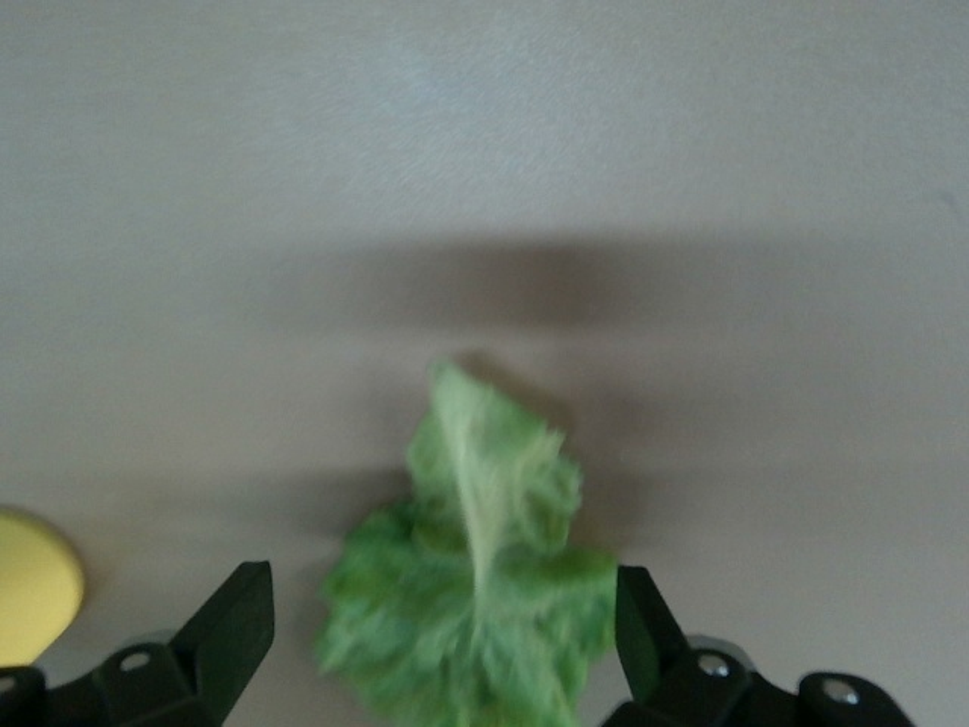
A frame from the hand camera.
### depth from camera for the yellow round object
220mm

